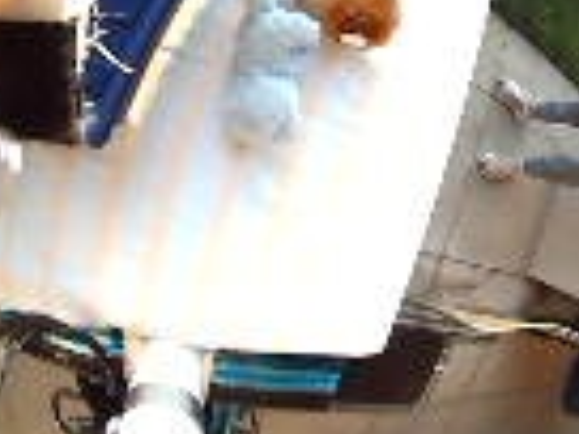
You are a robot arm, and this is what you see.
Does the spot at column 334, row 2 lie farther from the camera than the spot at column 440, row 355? no
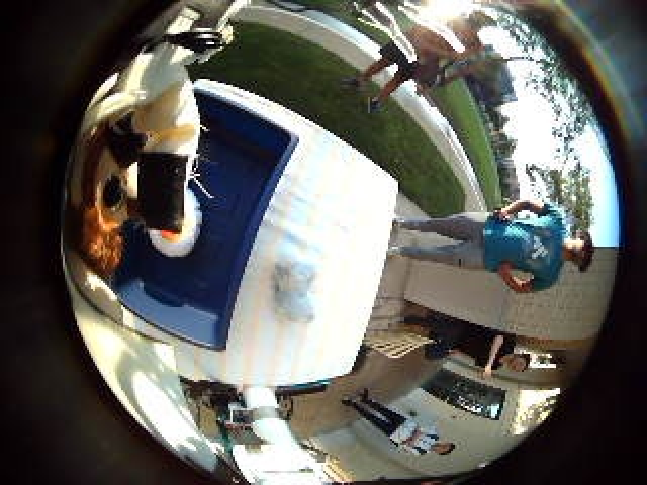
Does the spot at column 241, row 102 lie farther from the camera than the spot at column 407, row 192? no
